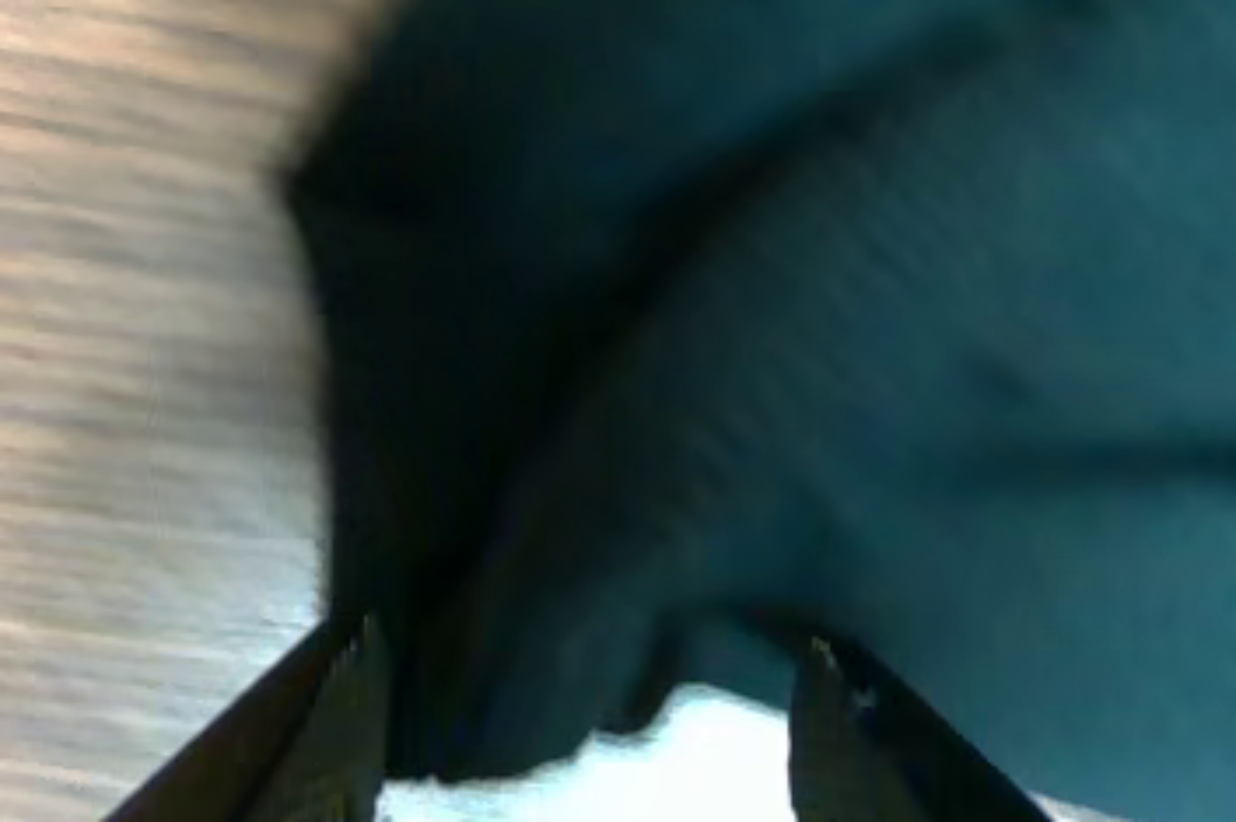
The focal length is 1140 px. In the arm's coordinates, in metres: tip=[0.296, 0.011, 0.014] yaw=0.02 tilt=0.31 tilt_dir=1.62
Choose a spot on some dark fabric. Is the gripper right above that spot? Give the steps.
Dark fabric: at (1003, 183)
Where the gripper would land: (590, 575)
Error right in the picture ≈ 0.041 m
Error up in the picture ≈ 0.040 m
Picture right, in the arm's axes = (cos(yaw), sin(yaw)) = (cos(0.02), sin(0.02)) = (1.000, 0.020)
Picture up, in the arm's axes = (-sin(yaw), cos(yaw)) = (-0.020, 1.000)
Move = error right × picture right + error up × picture up = 0.041 × (1.000, 0.020) + 0.040 × (-0.020, 1.000) = (0.040, 0.041) m
Goal = tip + move = (0.296, 0.011) + (0.040, 0.041) = (0.336, 0.052) m
Distance to move = √(0.040² + 0.041²) = 0.057 m
Lined up (within 0.02 m)? 0.057 ≥ 0.02, so no
